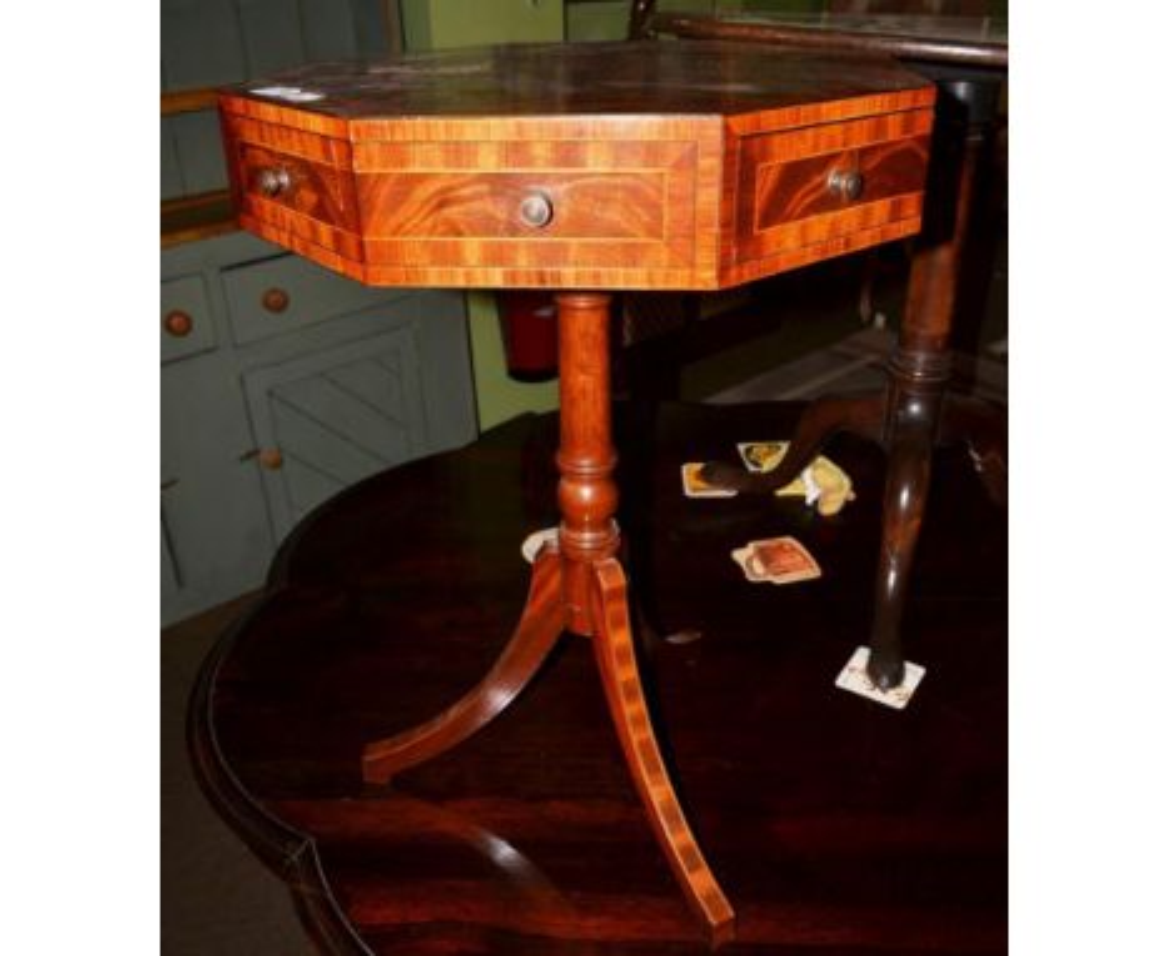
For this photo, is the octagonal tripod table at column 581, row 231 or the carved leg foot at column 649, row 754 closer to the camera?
the octagonal tripod table

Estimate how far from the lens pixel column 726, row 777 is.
~144.4 cm

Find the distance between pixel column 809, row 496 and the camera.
~189.2 cm

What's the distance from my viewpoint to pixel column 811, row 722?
~150.5 cm

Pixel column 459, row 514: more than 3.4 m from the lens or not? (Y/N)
N

